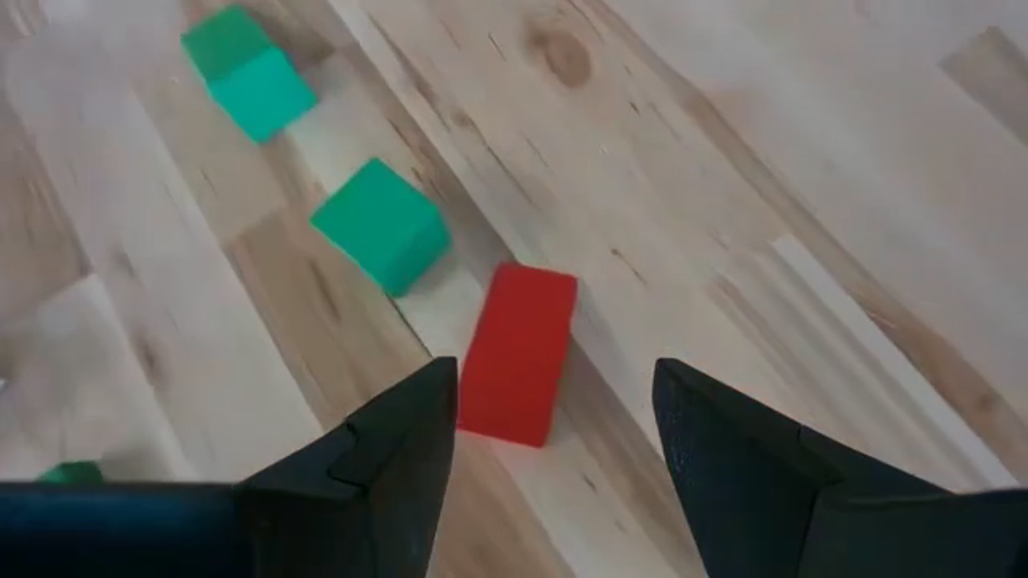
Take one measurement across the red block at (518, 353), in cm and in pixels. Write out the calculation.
Real size: about 2.9 cm
Endpoints: (471, 343), (562, 363)
Size in pixels = sqrt((562 - 471)^2 + (363 - 343)^2) = 93 px
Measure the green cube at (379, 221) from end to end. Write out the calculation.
Real size: about 4.0 cm
Endpoints: (343, 185), (427, 269)
Size in pixels = sqrt((427 - 343)^2 + (269 - 185)^2) = 119 px
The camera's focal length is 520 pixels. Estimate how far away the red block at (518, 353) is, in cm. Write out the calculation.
Distance from the camera = focal length * real size / size in pixels = 520 * 2.9 / 93 = 16.2 cm
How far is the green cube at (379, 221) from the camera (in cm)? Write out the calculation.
Distance from the camera = focal length * real size / size in pixels = 520 * 4.0 / 119 = 17.5 cm
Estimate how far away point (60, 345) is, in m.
0.19
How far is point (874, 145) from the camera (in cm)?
19.7
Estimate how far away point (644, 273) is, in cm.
18.7
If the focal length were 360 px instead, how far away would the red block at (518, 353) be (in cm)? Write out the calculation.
Distance from the camera = focal length * real size / size in pixels = 360 * 2.9 / 93 = 11.2 cm
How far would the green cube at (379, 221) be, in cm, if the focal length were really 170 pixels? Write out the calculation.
Distance from the camera = focal length * real size / size in pixels = 170 * 4.0 / 119 = 5.7 cm
